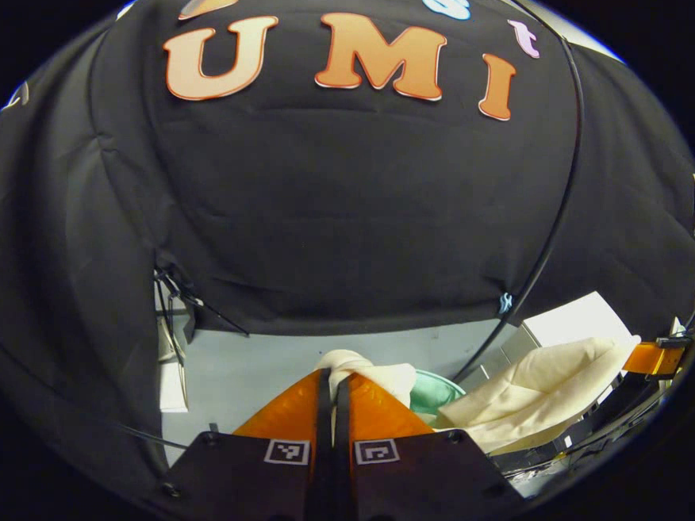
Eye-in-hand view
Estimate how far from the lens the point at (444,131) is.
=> 52.8 cm.
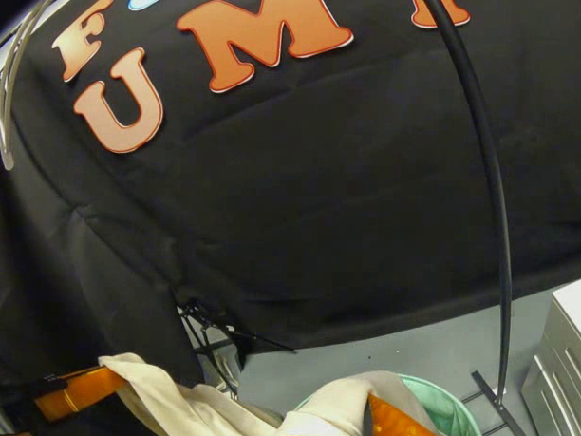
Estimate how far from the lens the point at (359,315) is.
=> 105.4 cm.
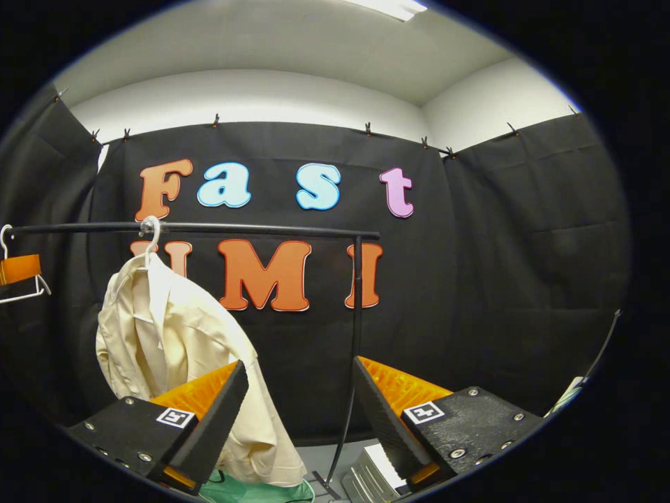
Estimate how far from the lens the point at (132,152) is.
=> 68.7 cm.
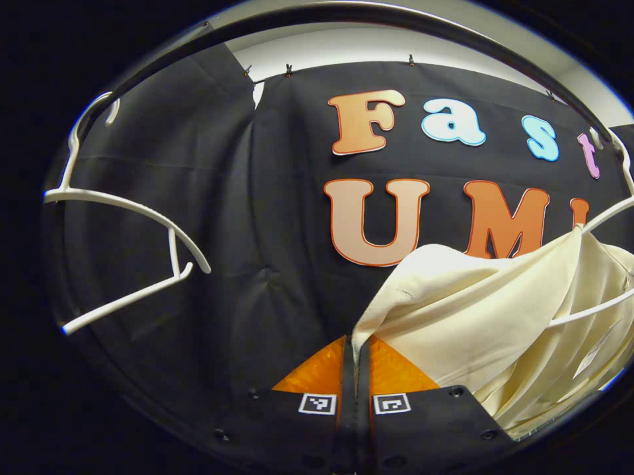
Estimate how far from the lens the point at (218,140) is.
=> 59.9 cm.
